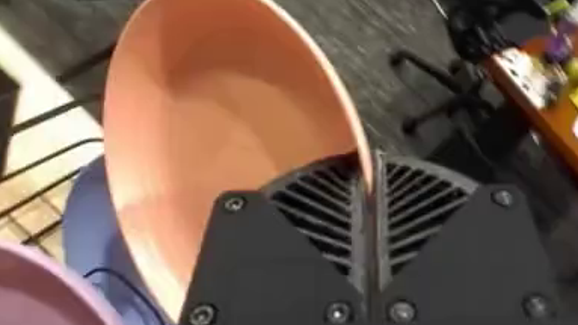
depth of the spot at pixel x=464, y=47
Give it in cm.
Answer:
Maybe 207.8 centimetres.
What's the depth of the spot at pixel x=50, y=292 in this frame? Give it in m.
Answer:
I'd say 0.321 metres.
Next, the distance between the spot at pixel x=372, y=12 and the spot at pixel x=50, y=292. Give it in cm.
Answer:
About 255.2 centimetres.
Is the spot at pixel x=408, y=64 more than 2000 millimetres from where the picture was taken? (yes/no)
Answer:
yes
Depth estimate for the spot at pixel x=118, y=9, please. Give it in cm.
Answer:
It's roughly 189.1 centimetres from the lens.
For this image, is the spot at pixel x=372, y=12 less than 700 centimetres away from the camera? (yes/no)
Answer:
yes
